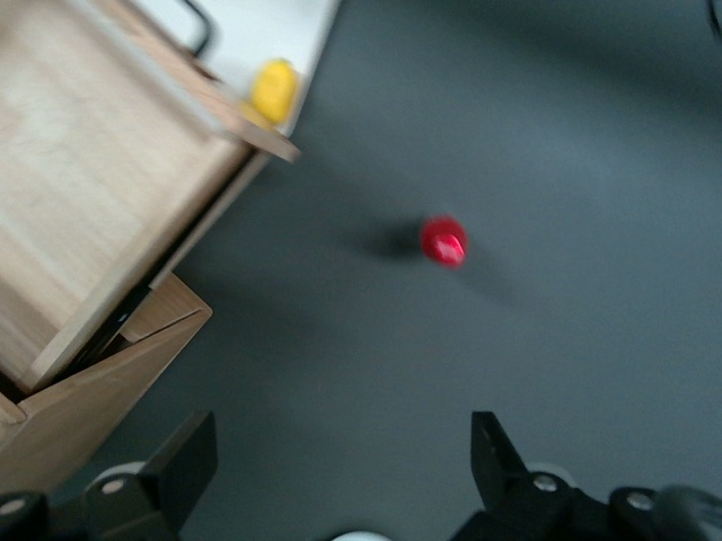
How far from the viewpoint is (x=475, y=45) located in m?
0.545

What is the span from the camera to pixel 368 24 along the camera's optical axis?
1.810 ft

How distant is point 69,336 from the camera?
0.345 m

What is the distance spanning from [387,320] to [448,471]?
0.842 ft

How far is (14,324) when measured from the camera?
0.368 metres

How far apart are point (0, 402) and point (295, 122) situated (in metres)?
0.435

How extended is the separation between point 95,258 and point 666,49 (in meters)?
0.672

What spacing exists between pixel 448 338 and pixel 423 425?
0.464 ft

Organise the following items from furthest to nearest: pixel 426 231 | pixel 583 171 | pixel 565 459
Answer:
1. pixel 565 459
2. pixel 583 171
3. pixel 426 231

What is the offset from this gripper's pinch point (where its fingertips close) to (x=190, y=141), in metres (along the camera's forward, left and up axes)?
(0.190, 0.131, 0.157)

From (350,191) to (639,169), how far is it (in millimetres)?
376

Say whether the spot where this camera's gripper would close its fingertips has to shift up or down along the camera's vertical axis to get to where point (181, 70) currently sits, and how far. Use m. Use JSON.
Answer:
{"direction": "up", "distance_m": 0.187}

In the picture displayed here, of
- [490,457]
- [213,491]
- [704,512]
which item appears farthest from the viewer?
[213,491]

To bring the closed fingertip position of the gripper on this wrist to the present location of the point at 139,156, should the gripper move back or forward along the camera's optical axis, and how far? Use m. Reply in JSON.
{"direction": "forward", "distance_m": 0.194}

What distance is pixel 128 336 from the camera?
1.539 ft

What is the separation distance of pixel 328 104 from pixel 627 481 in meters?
0.692

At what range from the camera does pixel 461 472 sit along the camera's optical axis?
2.160ft

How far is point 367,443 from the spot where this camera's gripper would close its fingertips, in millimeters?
551

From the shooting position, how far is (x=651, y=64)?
530 mm

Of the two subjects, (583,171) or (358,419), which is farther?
(358,419)

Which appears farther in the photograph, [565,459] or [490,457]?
[565,459]

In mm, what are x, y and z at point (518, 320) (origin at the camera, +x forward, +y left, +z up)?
(606, -212, -69)

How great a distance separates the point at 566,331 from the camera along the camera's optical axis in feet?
1.977

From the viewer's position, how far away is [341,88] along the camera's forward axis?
0.570 m

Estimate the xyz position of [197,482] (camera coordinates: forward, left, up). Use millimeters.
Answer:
(128, 50, -63)

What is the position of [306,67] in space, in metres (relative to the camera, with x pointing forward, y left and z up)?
(0.566, 0.078, 0.267)
